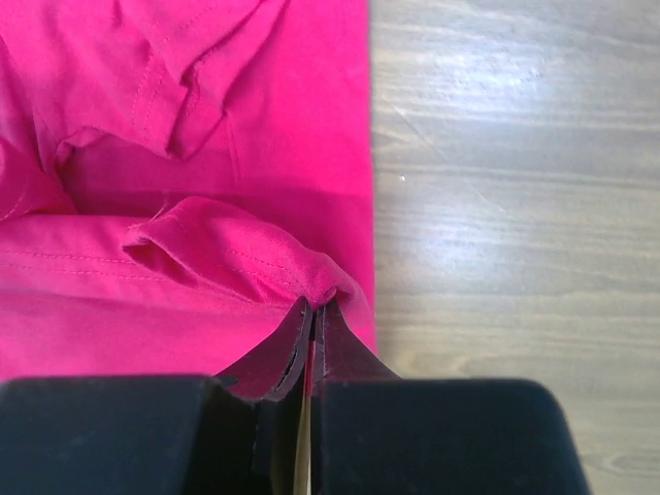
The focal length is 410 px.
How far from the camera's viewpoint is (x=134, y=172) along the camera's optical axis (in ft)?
0.736

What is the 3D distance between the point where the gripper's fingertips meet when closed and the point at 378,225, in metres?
0.093

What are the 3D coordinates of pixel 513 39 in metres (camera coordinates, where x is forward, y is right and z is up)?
(0.191, 0.086, 0.100)

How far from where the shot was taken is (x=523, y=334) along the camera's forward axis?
251 millimetres

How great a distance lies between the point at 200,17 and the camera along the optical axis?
18.5 centimetres

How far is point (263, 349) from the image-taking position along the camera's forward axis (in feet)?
0.305

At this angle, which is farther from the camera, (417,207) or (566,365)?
(566,365)

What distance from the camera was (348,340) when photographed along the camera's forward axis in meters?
0.097

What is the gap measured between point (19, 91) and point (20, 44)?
2.2 centimetres

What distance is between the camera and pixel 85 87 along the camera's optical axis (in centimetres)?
20.3

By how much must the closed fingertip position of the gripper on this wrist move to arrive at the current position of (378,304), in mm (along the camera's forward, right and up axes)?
(100, 34, -14)

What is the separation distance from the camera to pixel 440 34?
0.192 metres

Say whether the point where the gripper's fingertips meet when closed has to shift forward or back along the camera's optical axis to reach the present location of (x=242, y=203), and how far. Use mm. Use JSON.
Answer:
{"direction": "forward", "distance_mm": 75}

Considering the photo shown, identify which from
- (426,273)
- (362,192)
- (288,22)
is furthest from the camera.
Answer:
(426,273)

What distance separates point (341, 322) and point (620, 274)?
0.203 metres

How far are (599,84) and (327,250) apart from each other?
0.521ft

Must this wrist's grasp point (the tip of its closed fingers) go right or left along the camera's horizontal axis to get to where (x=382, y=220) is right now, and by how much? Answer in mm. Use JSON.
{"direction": "right", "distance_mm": 33}

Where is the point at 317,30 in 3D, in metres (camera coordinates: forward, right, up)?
(0.188, -0.007, 0.102)

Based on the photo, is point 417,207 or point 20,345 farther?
point 20,345

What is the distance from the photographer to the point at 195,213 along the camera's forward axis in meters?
0.180

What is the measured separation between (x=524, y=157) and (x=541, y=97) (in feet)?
0.097

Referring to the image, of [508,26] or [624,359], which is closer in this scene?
[508,26]

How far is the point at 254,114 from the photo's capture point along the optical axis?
0.668ft

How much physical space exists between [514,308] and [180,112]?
0.713 feet

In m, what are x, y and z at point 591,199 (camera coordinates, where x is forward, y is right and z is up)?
(0.217, 0.140, 0.027)

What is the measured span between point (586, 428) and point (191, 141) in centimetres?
31.4

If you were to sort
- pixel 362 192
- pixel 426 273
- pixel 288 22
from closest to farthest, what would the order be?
1. pixel 288 22
2. pixel 362 192
3. pixel 426 273
